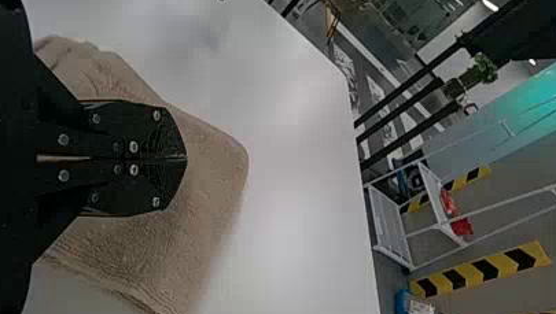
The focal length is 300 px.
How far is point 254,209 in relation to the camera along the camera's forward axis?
1.092ft

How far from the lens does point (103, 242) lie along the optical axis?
207 millimetres

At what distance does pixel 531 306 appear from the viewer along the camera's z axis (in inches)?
74.92

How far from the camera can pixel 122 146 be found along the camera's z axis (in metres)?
0.15

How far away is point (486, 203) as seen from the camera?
1.92 metres

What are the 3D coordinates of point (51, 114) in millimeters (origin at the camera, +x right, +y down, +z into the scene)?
(-95, -18, 126)

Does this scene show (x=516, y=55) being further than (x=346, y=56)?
No

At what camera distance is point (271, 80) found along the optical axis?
1.750 feet

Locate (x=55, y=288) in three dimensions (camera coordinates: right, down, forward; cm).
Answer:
(-13.2, 7.8, 17.9)

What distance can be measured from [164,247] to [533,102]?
2.61 metres

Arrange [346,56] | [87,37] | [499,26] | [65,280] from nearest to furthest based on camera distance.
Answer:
[65,280] < [87,37] < [499,26] < [346,56]

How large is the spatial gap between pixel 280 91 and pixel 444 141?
2315 mm

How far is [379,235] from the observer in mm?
1972

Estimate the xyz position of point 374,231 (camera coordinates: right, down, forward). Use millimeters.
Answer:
(687, 530, 2108)

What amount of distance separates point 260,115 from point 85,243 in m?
0.29

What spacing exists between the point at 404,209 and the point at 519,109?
1088mm

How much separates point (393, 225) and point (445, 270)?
43.6cm

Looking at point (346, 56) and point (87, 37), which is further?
point (346, 56)

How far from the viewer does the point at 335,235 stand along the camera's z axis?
40.3 centimetres

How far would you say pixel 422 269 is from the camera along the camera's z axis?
2011 millimetres

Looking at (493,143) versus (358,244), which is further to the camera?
(493,143)

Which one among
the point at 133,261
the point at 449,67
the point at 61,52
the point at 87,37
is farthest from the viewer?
the point at 449,67

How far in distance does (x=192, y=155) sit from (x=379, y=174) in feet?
8.44
